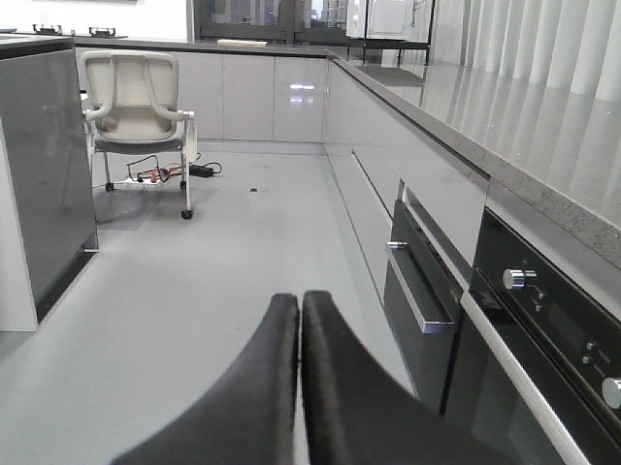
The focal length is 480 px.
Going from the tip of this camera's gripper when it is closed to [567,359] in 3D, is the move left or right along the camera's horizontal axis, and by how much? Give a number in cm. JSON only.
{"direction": "right", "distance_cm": 33.5}

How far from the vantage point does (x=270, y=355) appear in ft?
0.281

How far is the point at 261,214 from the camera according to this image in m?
2.550

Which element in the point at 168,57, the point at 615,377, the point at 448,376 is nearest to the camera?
the point at 615,377

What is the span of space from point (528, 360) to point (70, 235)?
5.765 feet

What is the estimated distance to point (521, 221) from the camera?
0.717 m

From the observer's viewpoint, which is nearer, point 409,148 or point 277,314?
point 277,314

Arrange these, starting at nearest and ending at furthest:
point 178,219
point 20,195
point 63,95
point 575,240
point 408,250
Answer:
point 575,240 → point 408,250 → point 20,195 → point 63,95 → point 178,219

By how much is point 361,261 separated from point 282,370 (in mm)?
2006

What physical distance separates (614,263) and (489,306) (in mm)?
292

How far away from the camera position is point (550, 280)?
0.647m

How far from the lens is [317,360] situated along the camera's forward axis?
0.083m

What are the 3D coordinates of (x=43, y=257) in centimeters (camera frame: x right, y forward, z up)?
(-89.9, 170.0, -16.1)

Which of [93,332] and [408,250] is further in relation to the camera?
[93,332]

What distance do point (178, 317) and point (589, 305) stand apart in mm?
1358

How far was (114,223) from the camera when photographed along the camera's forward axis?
2.499 metres

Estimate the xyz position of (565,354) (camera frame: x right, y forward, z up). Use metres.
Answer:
(0.336, 0.611, -0.181)

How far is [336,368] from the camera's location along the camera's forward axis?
82mm

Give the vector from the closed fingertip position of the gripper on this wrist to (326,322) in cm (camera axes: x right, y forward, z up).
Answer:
(0.5, -3.2, 1.0)

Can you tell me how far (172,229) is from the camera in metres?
2.335

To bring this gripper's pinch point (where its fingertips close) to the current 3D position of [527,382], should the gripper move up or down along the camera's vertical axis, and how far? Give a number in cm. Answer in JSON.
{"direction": "down", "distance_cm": 20.6}

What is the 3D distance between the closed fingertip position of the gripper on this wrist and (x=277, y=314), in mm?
31

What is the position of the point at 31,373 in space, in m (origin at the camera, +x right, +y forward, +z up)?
(-0.793, 1.435, -0.482)

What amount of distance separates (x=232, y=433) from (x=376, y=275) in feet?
5.786

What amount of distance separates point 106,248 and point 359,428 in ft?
7.676

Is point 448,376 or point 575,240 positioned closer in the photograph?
point 575,240

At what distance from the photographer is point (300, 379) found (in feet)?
0.268
